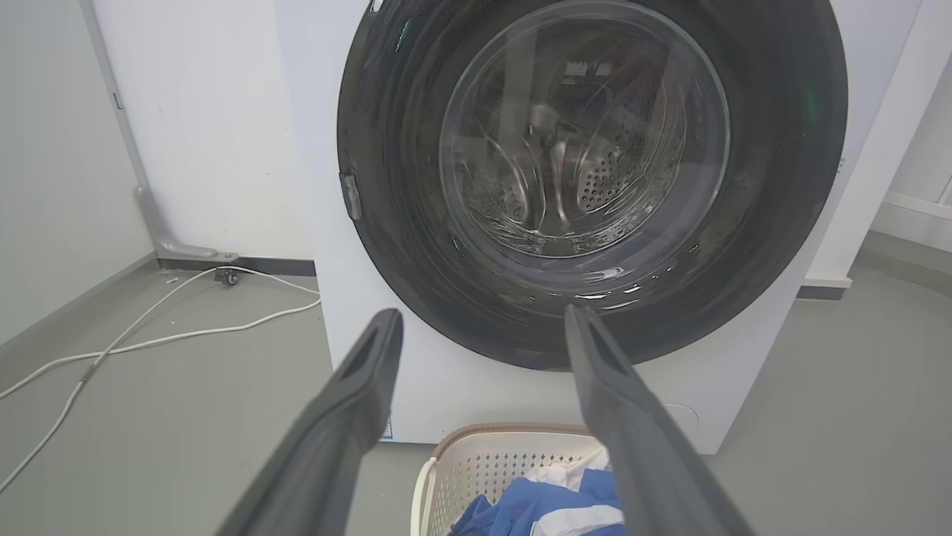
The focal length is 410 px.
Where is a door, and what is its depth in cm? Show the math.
Position in the image: (787, 169)
Opposite edges: (340, 185), (831, 185)
Apparent size = 831 - 340 = 491 px
Physical size ~ 48.7 cm
Depth = focal length * physical size / apparent size = 410 * 48.7 / 491 = 40.7 cm
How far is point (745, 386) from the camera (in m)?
0.59
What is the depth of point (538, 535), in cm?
45.4
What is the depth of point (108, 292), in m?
1.04
